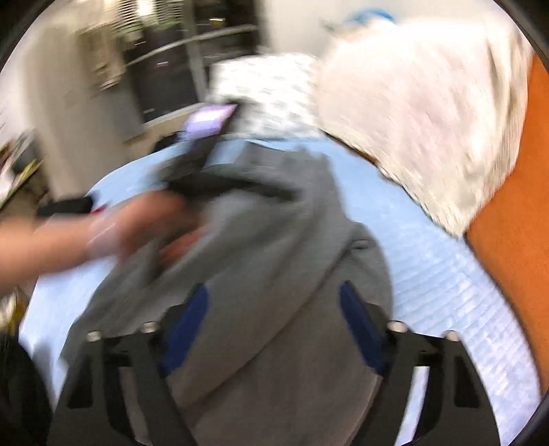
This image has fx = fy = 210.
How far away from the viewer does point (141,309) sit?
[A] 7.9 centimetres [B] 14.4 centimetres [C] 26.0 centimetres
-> [C]
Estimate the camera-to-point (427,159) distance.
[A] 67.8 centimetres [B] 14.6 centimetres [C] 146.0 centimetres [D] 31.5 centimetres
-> [D]
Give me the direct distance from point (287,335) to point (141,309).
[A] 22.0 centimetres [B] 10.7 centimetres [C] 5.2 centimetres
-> [A]
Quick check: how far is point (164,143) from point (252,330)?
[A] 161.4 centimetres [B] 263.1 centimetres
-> [B]
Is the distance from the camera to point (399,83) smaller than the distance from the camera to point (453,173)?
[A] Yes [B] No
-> [B]
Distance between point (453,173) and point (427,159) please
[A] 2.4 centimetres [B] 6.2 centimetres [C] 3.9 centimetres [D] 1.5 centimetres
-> [B]
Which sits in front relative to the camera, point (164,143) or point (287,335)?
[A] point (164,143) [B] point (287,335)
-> [B]
